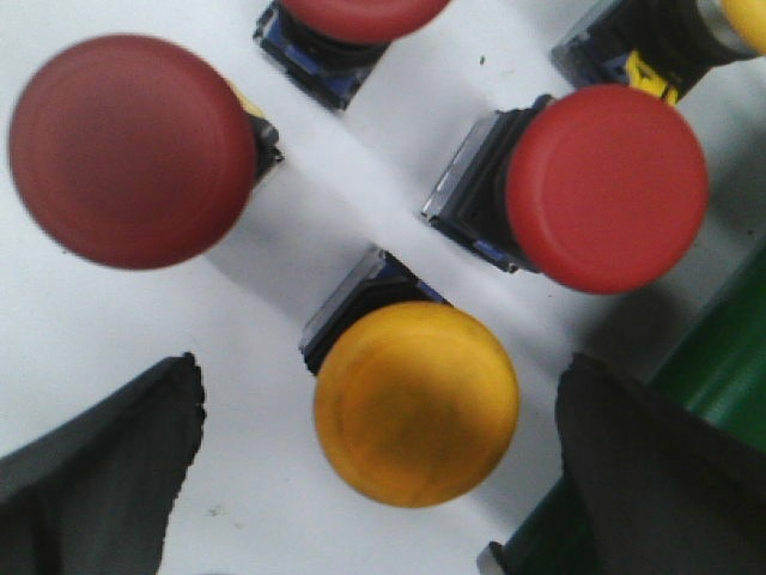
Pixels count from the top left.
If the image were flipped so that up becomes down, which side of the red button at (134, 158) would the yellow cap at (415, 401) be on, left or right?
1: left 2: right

2

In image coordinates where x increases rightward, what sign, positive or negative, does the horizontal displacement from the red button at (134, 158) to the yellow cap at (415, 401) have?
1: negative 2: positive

2

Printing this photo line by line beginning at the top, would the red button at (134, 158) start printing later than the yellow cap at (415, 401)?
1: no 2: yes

1

